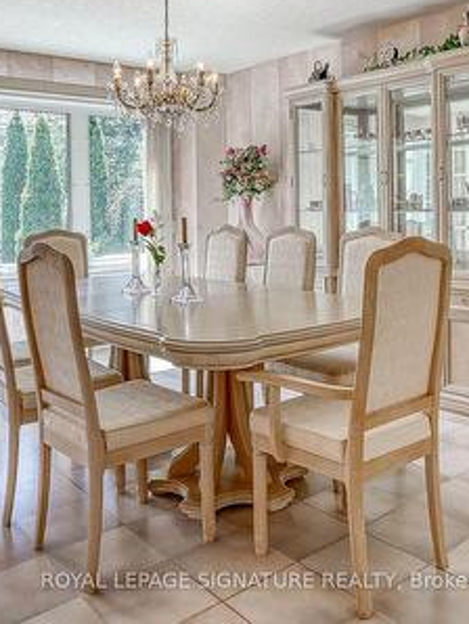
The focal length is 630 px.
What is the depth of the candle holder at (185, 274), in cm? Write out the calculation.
Edge pixels: (188, 243), (181, 304)
Actual size ≈ 29.4 cm
Size in the image = √((188 − 181)² + (304 − 243)²) = 61 px
Depth = focal length × actual size / size in the image = 630 × 29.4 / 61 = 303.6 cm
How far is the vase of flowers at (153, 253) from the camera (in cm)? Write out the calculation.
Edge pixels: (135, 220), (160, 288)
Actual size ≈ 37.1 cm
Size in the image = √((160 − 135)² + (288 − 220)²) = 72 px
Depth = focal length × actual size / size in the image = 630 × 37.1 / 72 = 324.6 cm
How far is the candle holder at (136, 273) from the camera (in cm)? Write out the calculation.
Edge pixels: (135, 242), (135, 295)
Actual size ≈ 27.9 cm
Size in the image = 295 − 242 = 53 px
Depth = focal length × actual size / size in the image = 630 × 27.9 / 53 = 331.6 cm
